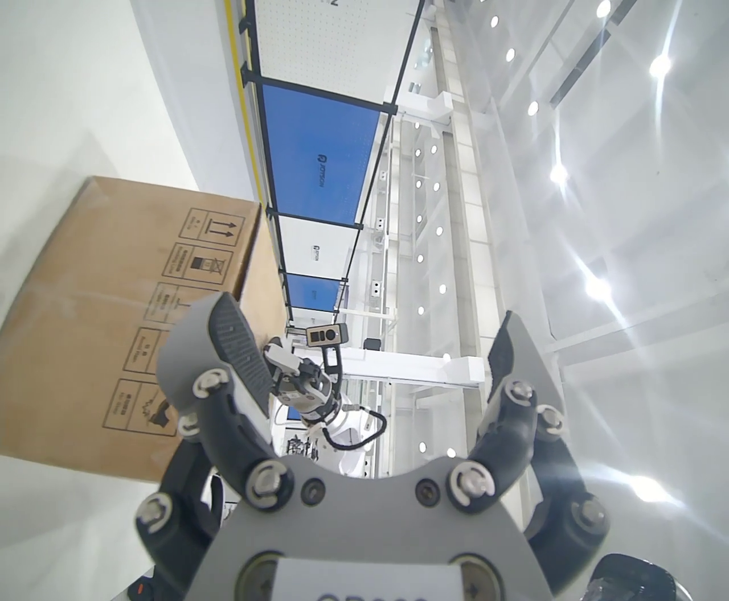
* **the surface at (356, 122) depth:** 2.21 m.
* **deeper of the surface at (181, 171) and the surface at (385, 33):** The surface at (385, 33).
* **Euclidean the surface at (275, 80)–the surface at (385, 33):** 0.87 m.
* **depth of the surface at (588, 341):** 4.05 m.
* **camera-to-surface at (537, 418) distance:** 0.08 m.
